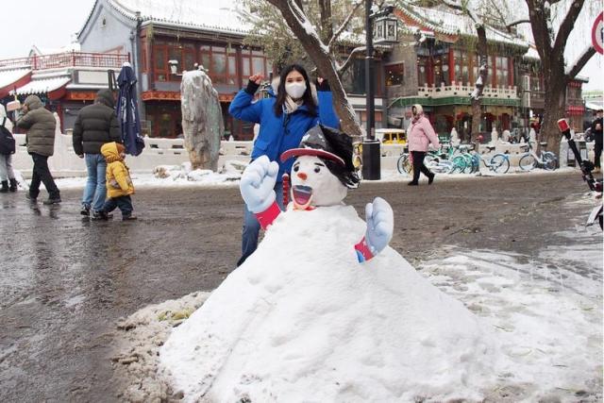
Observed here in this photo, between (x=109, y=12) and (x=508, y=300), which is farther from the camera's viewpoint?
(x=109, y=12)

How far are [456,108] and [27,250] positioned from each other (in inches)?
1326

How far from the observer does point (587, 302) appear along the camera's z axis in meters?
3.91

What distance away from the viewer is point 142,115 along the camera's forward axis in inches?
1121

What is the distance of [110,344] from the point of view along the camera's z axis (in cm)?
338

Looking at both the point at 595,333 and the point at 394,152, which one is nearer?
the point at 595,333

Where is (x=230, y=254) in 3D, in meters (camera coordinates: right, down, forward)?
(-0.70, 0.52, 5.83)

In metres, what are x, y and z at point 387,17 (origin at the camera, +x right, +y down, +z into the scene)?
(2.19, -4.72, 15.30)

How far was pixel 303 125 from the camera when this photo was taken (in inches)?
159

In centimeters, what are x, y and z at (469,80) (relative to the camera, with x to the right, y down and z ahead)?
(1049, -756, 3734)

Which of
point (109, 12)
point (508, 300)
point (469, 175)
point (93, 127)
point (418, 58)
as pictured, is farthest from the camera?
point (418, 58)

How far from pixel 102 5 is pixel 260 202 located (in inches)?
1218

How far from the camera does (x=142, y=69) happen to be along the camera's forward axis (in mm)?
28641

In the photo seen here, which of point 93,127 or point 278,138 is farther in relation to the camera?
point 93,127

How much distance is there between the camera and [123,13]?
28.7m

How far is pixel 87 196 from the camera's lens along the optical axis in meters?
8.62

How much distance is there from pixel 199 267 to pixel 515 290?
2.65 meters

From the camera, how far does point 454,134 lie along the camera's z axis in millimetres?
29531

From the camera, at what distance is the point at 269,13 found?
21.2 meters

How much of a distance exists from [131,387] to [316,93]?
87.9 inches

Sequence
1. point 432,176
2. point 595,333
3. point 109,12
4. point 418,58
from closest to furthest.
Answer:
point 595,333 < point 432,176 < point 109,12 < point 418,58

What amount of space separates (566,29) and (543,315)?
16.6 meters

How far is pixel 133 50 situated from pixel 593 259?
2698cm
